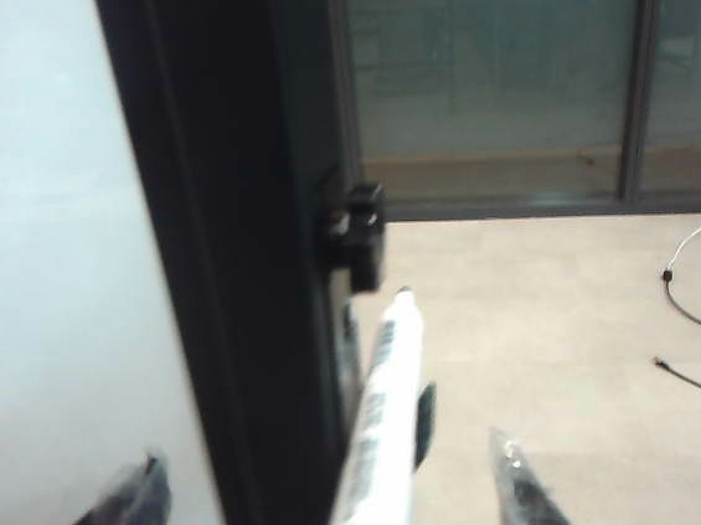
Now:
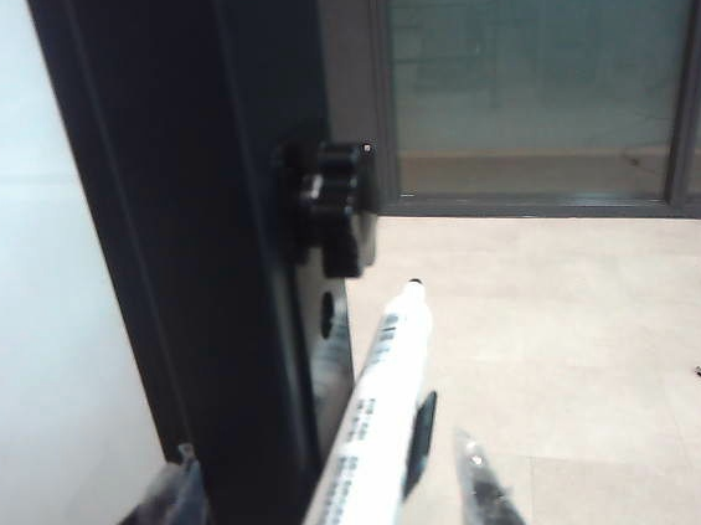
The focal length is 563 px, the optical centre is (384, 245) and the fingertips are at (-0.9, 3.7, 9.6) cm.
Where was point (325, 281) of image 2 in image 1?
[348, 296]
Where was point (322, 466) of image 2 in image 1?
[345, 449]
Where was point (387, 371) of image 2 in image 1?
[391, 369]
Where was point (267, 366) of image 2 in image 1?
[307, 366]
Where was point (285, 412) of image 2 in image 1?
[322, 401]
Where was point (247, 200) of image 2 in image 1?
[299, 236]
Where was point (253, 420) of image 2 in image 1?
[296, 409]
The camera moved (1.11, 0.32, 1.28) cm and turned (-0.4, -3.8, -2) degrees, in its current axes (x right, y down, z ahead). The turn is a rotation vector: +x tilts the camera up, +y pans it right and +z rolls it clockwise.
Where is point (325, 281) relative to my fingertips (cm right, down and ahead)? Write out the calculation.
Same point in image 1: (348, 296)
Lens distortion: small
With the camera's turn undone = (348, 296) rotated by (0.4, 3.8, 2) degrees = (384, 291)
Shift in x = 384 − 325 = 59 px
Pixels from centre = 384 − 384 = 0 px
Depth = (focal length × move right − pixels from centre × move ahead) / shift = (563 × 1.11 − 0 × 1.28) / 59 = (624.93 − 0) / 59 = 624.93 / 59 = 10.6 cm
Right of the camera = (x − centre x) × depth / focal length = (325 − 384) × 10.6 / 563 = -1.1 cm
Down from the camera = (y − centre y) × depth / focal length = (281 − 245) × 10.6 / 563 = 0.7 cm
From the fingertips = (right, down, depth) − fingertips = (-1.1, 0.7, 10.6) − (-0.9, 3.7, 9.6) = (-0.2, -3.0, 1.0) cm
Between the fingers? no
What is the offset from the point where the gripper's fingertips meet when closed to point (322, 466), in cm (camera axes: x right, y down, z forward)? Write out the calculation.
Same point in image 1: (345, 449)
Lens distortion: small
With the camera's turn undone = (345, 449) rotated by (0.4, 3.8, 2) degrees = (375, 443)
Shift in x = 375 − 322 = 53 px
Pixels from centre = 375 − 384 = -9 px
Depth = (focal length × move right − pixels from centre × move ahead) / shift = (563 × 1.11 − (-9) × 1.28) / 53 = (624.93 − (-11.52)) / 53 = 636.45 / 53 = 12.0 cm
Right of the camera = (x − centre x) × depth / focal length = (322 − 384) × 12.0 / 563 = -1.3 cm
Down from the camera = (y − centre y) × depth / focal length = (466 − 245) × 12.0 / 563 = 4.7 cm
From the fingertips = (right, down, depth) − fingertips = (-1.3, 4.7, 12.0) − (-0.9, 3.7, 9.6) = (-0.4, 1.0, 2.4) cm
Between the fingers? no
